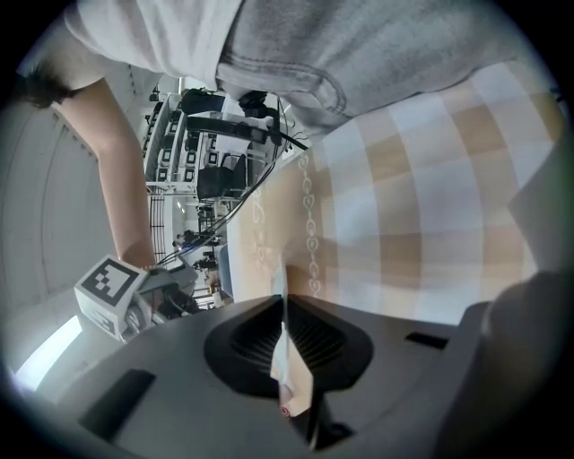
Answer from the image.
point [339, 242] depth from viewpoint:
13 cm
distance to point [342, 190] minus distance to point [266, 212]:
-13 cm
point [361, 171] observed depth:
10 cm
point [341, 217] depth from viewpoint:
13 cm
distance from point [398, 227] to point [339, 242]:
6 cm
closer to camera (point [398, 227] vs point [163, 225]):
point [398, 227]
